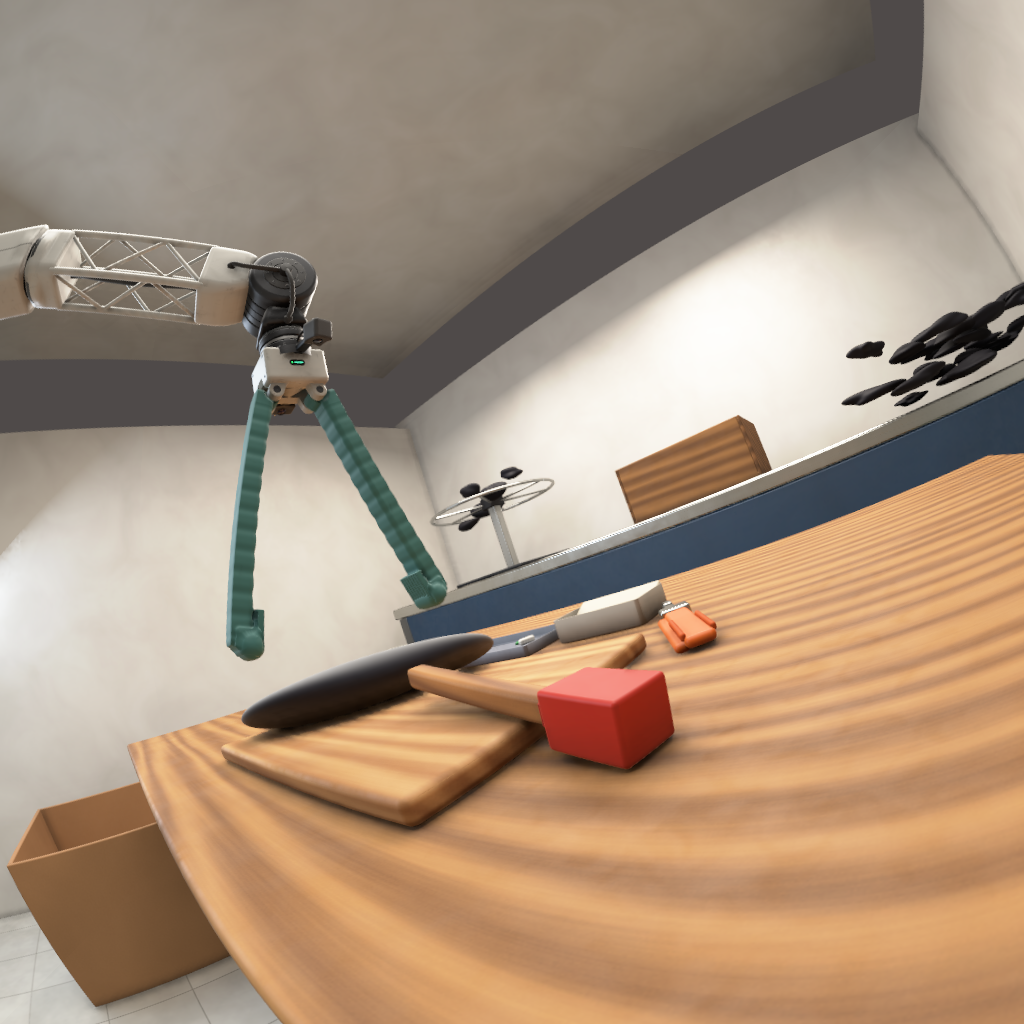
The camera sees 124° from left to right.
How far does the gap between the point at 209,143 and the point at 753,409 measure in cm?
273.0

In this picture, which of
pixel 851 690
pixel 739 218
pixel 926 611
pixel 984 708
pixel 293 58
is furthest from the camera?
pixel 739 218

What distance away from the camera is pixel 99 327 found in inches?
70.27

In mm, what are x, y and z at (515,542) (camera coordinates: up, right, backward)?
(-196, 22, -3037)

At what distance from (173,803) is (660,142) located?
313.6 centimetres

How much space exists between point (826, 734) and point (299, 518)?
110.62 inches

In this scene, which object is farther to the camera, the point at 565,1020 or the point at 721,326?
the point at 721,326

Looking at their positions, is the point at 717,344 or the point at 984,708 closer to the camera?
the point at 984,708

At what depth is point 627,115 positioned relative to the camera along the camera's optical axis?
5.784 feet

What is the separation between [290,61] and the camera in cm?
102.8

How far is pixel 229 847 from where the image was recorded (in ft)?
0.813

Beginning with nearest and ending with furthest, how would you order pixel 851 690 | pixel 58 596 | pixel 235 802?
pixel 851 690 < pixel 235 802 < pixel 58 596

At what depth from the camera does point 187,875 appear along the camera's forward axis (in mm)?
202

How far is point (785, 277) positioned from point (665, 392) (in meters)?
0.897

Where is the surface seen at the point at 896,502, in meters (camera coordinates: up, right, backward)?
(0.020, 0.810, -0.767)

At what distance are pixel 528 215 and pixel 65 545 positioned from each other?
3.048 metres

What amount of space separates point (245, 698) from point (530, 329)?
2670 millimetres

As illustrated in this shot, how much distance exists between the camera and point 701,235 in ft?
6.854

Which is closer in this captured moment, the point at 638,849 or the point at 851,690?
the point at 638,849

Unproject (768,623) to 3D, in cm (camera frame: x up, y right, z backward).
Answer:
(-11.6, 26.7, -43.5)

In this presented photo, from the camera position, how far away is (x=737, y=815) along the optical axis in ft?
0.532

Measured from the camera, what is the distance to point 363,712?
0.581 metres

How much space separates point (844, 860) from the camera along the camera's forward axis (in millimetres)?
102
